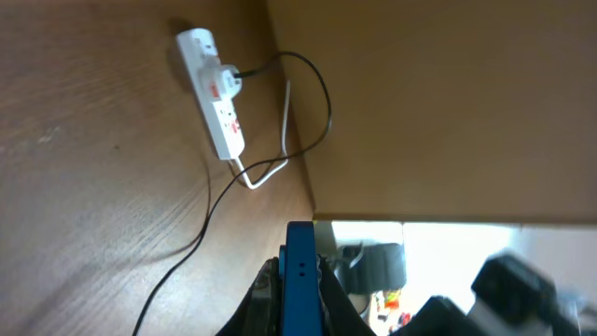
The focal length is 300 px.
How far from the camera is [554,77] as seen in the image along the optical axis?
0.647 metres

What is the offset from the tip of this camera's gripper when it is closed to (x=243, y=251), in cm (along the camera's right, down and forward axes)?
(-10.2, 12.1, 47.1)

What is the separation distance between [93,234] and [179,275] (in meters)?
0.138

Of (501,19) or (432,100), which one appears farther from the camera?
(432,100)

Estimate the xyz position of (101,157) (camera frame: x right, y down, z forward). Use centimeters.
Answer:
(-20.7, -1.2, 31.4)

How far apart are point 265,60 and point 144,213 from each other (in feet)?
1.630

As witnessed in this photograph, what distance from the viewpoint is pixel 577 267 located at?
98.34 inches

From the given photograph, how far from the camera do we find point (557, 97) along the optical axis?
0.663m

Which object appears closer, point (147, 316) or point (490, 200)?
point (147, 316)

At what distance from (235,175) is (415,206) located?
0.589m

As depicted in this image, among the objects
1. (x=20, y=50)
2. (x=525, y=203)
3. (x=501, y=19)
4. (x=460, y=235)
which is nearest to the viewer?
(x=20, y=50)

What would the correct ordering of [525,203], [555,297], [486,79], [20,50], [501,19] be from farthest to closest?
[525,203], [486,79], [501,19], [20,50], [555,297]

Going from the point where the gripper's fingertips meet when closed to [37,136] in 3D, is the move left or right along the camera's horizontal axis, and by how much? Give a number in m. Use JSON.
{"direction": "left", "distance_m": 0.226}

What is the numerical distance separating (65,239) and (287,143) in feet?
1.945

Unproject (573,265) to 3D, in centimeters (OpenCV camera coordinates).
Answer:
(228.9, 80.9, 250.3)

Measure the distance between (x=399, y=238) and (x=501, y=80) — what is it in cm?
238.6

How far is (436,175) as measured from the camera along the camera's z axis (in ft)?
2.742

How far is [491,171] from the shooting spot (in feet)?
2.569

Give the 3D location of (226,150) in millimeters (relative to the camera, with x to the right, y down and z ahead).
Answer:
(-122, -30, 507)

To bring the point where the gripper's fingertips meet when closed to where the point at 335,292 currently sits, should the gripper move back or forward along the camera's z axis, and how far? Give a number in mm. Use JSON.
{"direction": "back", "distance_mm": 24}

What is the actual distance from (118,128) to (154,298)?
205 millimetres

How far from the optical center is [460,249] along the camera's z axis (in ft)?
9.126

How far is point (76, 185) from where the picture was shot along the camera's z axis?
288mm

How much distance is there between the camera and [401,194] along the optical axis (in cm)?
90.2

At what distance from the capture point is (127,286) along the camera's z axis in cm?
32.9

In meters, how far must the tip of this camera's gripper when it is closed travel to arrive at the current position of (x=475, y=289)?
0.223

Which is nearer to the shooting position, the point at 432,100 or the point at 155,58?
the point at 155,58
